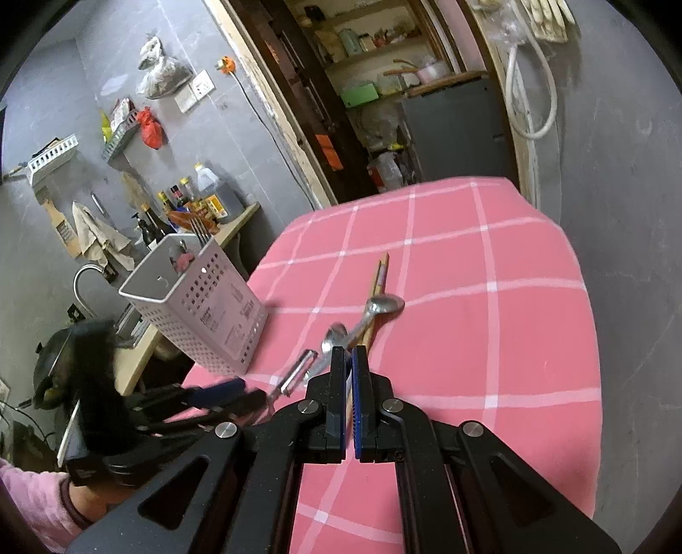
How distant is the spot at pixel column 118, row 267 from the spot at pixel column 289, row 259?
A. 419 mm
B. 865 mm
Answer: B.
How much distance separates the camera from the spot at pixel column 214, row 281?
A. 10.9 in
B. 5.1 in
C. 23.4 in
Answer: A.
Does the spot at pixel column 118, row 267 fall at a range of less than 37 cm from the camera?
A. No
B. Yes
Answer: A.
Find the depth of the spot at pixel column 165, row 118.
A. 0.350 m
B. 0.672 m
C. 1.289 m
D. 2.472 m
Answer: B.
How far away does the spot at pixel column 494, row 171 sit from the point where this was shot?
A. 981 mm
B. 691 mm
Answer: A.
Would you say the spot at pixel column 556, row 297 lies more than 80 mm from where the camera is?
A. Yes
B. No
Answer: A.
